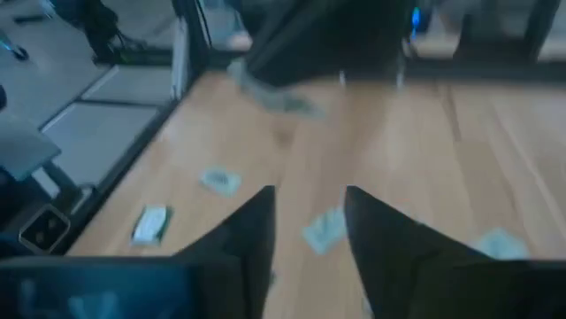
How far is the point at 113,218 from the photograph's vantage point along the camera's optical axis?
376 mm

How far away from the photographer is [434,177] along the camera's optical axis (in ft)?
1.25

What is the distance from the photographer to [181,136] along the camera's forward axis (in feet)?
1.60

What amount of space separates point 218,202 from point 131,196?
130 mm

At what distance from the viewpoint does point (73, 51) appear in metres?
2.91

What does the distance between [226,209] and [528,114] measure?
493 millimetres

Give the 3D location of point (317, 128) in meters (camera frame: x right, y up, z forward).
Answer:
(0.056, 0.052, 0.475)

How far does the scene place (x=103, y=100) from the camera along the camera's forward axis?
87.22 inches

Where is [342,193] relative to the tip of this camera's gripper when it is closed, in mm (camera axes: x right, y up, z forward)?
(67, -26, 266)

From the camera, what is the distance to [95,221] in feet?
1.23

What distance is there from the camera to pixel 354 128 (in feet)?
1.53

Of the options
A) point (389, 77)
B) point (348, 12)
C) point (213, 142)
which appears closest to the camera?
point (348, 12)

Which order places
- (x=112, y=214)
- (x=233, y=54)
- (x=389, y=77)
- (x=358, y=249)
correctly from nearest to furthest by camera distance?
1. (x=358, y=249)
2. (x=112, y=214)
3. (x=389, y=77)
4. (x=233, y=54)

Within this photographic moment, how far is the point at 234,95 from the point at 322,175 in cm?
27.0

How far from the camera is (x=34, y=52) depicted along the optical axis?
9.777 feet

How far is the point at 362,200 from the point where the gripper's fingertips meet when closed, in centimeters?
2.3

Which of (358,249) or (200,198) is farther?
(200,198)

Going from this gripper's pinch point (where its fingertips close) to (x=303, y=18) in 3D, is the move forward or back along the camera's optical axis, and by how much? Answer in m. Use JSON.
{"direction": "forward", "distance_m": 0.021}

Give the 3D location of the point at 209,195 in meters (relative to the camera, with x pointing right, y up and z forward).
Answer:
(-0.101, -0.048, 0.391)

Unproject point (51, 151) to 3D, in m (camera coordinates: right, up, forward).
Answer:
(-0.493, 0.017, 0.604)

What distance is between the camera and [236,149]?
454 mm

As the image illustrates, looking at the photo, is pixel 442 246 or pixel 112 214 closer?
pixel 442 246

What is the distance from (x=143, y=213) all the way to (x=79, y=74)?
2847mm

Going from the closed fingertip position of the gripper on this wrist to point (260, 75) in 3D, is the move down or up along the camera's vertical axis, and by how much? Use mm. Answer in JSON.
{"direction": "up", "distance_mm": 56}

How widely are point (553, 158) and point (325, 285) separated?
36.4 centimetres

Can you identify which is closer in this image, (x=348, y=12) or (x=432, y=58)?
(x=348, y=12)

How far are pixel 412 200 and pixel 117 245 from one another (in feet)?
1.21
